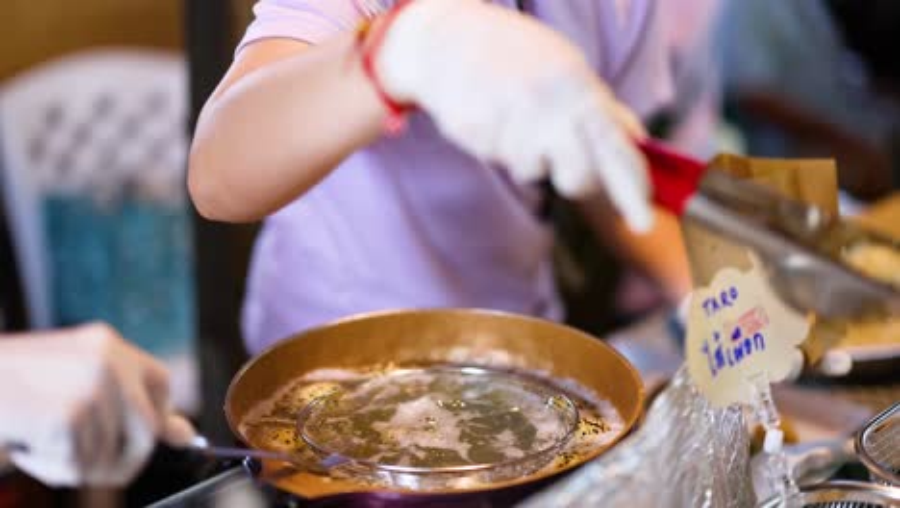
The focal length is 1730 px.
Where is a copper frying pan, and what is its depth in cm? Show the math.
Position in the image: (429, 349)
Endpoints: (229, 391), (622, 356)
Apparent size = √((622 − 229)² + (391 − 356)²) = 395 px
Real size ≈ 26.9 cm
Depth = focal length × real size / apparent size = 1730 × 26.9 / 395 = 117.8 cm
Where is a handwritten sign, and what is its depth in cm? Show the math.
Position in the image: (739, 335)
Endpoints: (720, 405), (758, 264)
Apparent size = √((758 − 720)² + (405 − 264)²) = 146 px
Real size ≈ 9.1 cm
Depth = focal length × real size / apparent size = 1730 × 9.1 / 146 = 107.8 cm
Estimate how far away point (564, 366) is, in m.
1.17
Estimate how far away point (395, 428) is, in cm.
109.8
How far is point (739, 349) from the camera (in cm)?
108.3
